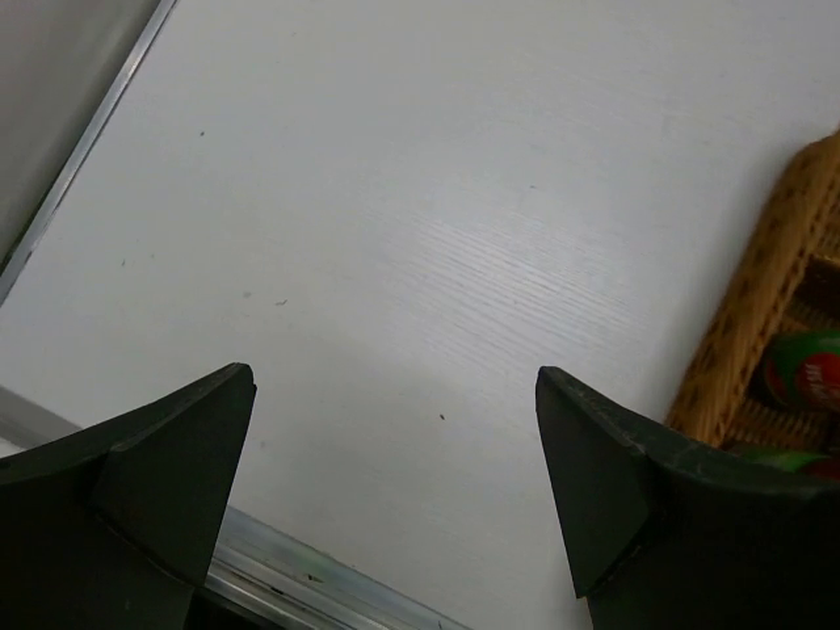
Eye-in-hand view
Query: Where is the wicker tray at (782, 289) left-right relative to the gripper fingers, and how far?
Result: Right: 228 mm
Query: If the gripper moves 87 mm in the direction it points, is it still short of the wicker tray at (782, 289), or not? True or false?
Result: True
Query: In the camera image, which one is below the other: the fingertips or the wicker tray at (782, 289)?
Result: The fingertips
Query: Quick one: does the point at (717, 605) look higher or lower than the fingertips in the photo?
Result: Lower
